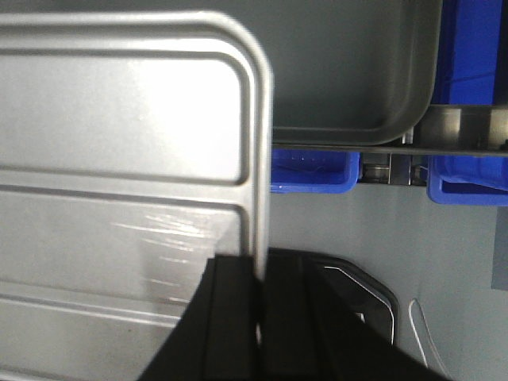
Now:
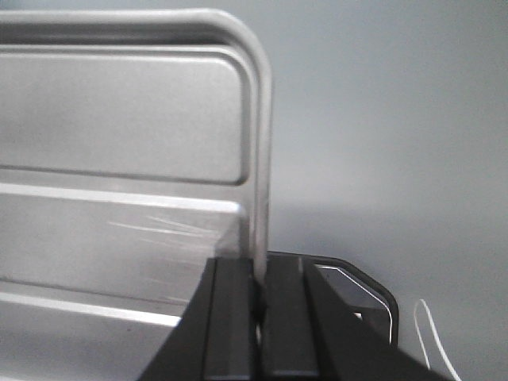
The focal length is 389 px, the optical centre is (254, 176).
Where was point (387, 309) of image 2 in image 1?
[389, 308]
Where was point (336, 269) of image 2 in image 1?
[338, 269]
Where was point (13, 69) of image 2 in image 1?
out of view
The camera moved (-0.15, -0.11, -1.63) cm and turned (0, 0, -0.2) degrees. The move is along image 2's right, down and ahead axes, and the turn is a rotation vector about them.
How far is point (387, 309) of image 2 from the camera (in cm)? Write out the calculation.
Same point in image 1: (389, 308)
Lens distortion: small
Without the rotation = (389, 308) rotated by (0, 0, 0.2) degrees = (389, 308)
Shift in x = 389 - 387 = 2 px, too small to triangulate
Depth by eye ≈ 76.9 cm
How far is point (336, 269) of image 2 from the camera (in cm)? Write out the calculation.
Same point in image 1: (338, 269)
Lens distortion: small
Without the rotation = (338, 269) rotated by (0, 0, 0.2) degrees = (338, 269)
Shift in x = 338 - 336 = 2 px, too small to triangulate
Depth by eye ≈ 80.3 cm
